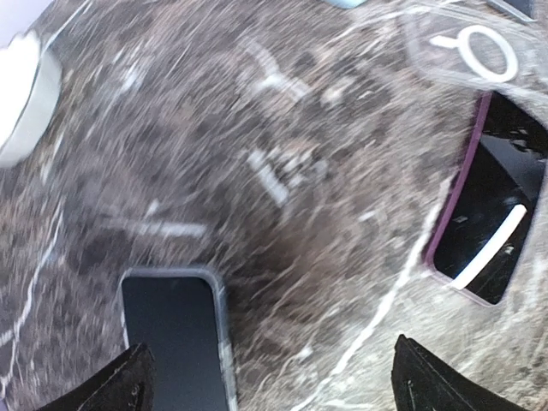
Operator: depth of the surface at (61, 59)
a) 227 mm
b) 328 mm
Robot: a
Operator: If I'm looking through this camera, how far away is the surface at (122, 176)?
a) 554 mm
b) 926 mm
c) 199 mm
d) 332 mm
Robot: c
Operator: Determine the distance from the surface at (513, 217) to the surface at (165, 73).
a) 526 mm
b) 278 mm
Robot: b
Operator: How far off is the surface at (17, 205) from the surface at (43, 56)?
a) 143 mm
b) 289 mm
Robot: a
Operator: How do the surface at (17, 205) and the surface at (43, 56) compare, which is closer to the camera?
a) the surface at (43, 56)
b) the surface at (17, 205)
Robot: a
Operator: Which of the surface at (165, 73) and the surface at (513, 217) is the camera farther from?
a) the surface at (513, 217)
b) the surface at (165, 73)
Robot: b
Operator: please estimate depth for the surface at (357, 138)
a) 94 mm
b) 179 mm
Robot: b
